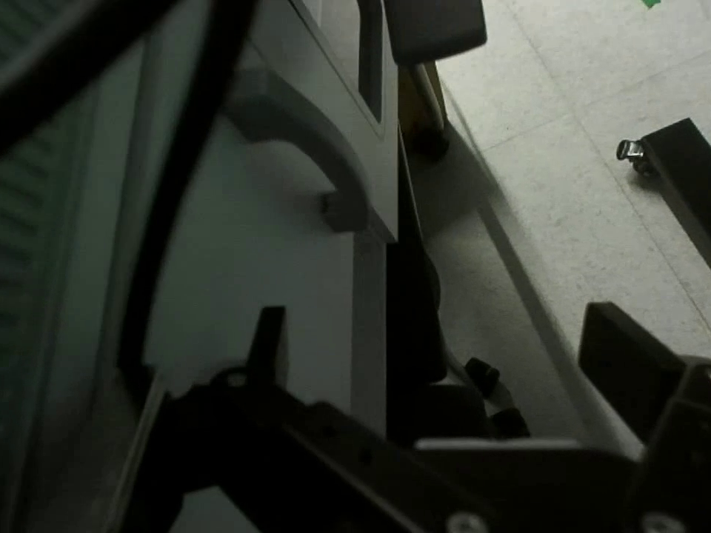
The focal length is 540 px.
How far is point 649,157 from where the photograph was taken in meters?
0.83

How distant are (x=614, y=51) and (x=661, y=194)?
29.6cm

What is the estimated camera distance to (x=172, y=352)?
0.505 ft

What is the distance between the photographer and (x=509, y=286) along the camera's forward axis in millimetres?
929

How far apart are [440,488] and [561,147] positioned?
0.99 metres

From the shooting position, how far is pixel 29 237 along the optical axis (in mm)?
109

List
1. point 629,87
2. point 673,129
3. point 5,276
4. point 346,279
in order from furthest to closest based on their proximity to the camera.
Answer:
point 629,87 > point 673,129 > point 346,279 > point 5,276

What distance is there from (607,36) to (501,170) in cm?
32.1

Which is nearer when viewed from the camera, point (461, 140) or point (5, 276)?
point (5, 276)

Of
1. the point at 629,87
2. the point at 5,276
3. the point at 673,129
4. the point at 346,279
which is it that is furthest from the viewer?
the point at 629,87

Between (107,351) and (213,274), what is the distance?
5.5 centimetres

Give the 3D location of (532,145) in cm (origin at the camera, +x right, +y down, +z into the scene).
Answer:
(32.0, -21.9, 99.3)

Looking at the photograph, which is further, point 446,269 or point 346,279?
point 446,269

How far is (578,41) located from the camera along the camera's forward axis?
1.03 meters

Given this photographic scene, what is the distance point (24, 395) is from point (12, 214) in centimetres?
3.6

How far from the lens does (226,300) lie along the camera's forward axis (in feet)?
0.60

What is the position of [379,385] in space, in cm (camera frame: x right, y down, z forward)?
(1.7, 8.5, 38.9)

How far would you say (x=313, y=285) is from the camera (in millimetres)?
255

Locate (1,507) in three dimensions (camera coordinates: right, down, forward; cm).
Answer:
(-6.6, 4.5, 10.0)

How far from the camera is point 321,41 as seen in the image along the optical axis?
28.1 cm

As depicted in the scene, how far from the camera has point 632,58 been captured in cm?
98.8

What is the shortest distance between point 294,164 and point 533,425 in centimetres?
73.4
